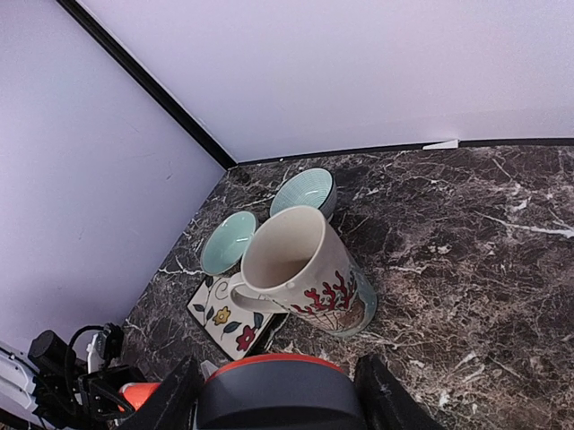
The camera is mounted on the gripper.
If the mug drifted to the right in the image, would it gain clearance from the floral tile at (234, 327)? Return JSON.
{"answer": "yes"}
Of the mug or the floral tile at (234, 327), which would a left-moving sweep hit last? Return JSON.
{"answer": "the floral tile"}
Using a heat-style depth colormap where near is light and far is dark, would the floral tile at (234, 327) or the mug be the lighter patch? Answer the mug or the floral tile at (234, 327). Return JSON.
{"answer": "the mug"}
